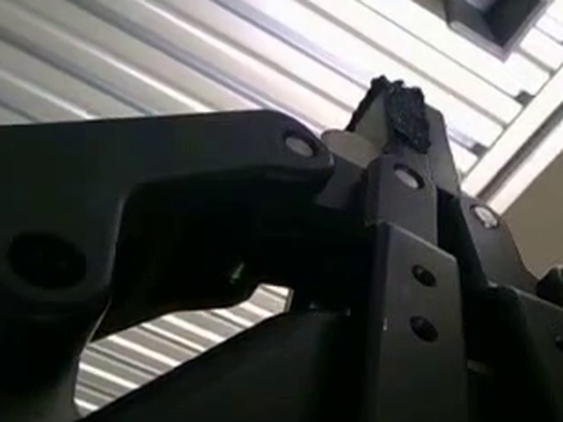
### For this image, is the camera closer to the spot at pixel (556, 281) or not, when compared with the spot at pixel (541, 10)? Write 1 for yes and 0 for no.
1

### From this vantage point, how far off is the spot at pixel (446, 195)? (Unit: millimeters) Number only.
124

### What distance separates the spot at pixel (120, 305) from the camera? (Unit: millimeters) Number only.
95

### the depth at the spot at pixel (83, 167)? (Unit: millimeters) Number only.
85

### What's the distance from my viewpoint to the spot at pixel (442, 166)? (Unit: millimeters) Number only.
133

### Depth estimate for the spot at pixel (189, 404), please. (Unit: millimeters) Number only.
71

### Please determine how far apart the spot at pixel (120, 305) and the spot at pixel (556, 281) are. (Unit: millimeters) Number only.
63

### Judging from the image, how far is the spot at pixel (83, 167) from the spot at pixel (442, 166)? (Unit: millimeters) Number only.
71

